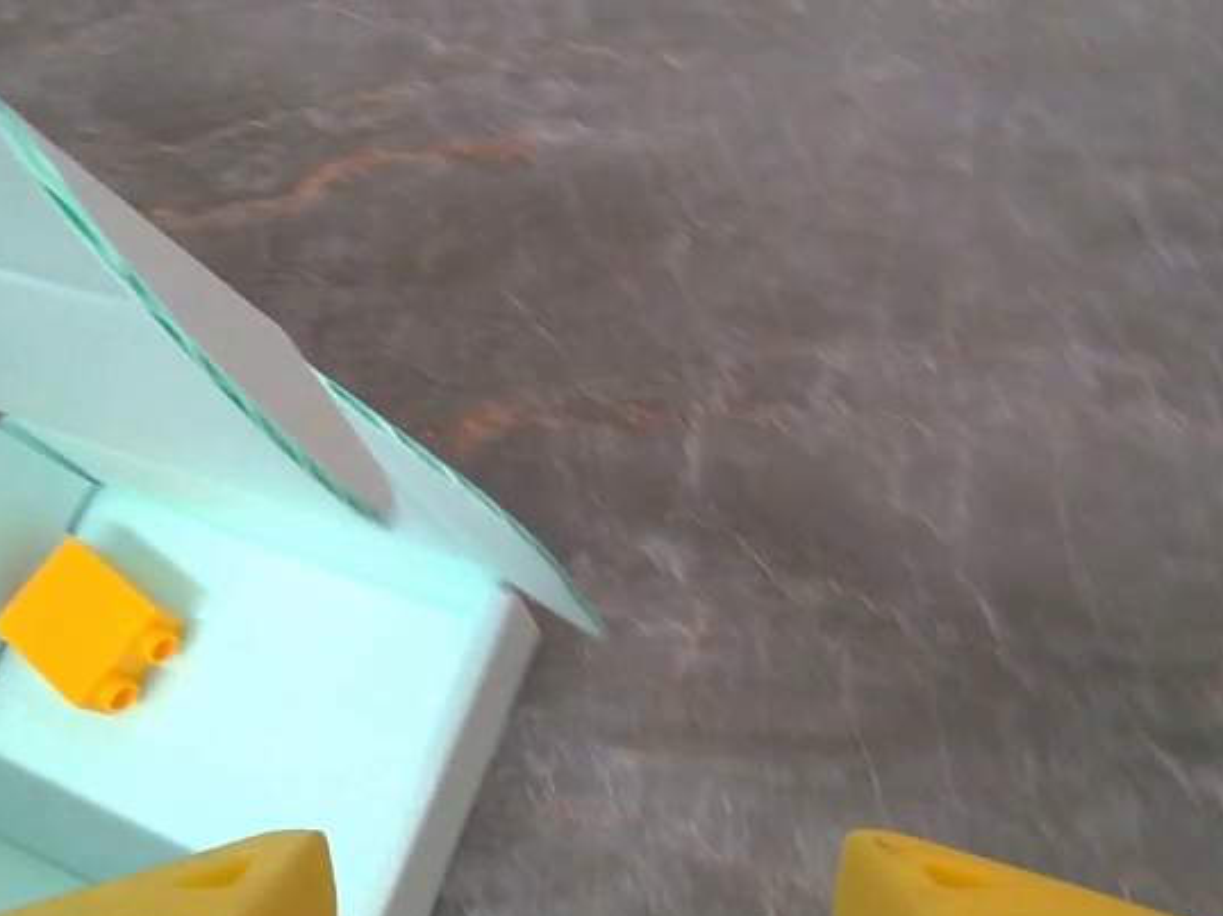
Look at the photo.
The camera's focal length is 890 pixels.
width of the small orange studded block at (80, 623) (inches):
1.6
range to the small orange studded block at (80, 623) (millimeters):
234
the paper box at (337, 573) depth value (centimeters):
24.2
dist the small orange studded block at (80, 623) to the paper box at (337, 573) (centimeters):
6.8
